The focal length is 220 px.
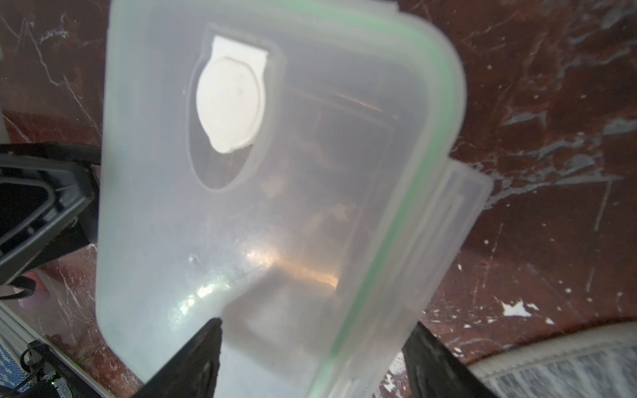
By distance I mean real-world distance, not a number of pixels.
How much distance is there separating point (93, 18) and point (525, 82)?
329 millimetres

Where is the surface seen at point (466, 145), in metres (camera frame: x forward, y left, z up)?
(0.117, -0.081, 0.027)

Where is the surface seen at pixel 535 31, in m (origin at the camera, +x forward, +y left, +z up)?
(0.101, -0.101, 0.071)

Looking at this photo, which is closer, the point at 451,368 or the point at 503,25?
the point at 451,368

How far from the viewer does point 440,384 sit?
0.07 metres

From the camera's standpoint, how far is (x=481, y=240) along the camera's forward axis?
0.12 m

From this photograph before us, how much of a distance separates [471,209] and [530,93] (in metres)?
0.06

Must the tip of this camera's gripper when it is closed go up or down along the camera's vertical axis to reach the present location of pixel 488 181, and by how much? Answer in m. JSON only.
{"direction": "up", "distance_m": 0.060}

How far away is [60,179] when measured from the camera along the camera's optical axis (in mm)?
100

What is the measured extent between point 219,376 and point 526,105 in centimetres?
28.7

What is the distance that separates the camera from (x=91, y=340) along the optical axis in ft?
1.01

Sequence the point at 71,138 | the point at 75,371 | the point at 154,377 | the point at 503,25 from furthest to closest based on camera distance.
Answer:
1. the point at 75,371
2. the point at 71,138
3. the point at 503,25
4. the point at 154,377

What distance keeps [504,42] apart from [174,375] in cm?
18.0

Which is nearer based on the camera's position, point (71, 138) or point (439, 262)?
point (439, 262)

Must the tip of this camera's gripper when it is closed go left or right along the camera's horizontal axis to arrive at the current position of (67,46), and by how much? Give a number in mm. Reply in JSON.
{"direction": "left", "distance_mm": 242}

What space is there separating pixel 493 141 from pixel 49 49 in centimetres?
40.3

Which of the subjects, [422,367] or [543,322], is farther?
[543,322]

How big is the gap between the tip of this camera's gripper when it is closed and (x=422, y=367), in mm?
42

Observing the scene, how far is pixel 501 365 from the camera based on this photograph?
4.91 inches

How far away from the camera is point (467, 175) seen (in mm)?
120

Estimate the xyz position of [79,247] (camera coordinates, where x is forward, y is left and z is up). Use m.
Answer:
(0.154, 0.160, -0.030)

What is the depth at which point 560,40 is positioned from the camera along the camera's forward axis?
0.10 m

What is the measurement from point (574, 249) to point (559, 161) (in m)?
0.04

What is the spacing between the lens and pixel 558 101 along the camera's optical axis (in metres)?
0.10

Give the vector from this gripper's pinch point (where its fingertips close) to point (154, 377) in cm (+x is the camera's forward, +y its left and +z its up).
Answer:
(-3.1, 4.6, 0.3)

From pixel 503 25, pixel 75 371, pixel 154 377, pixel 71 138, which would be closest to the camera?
pixel 154 377

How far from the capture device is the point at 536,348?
11.8 centimetres
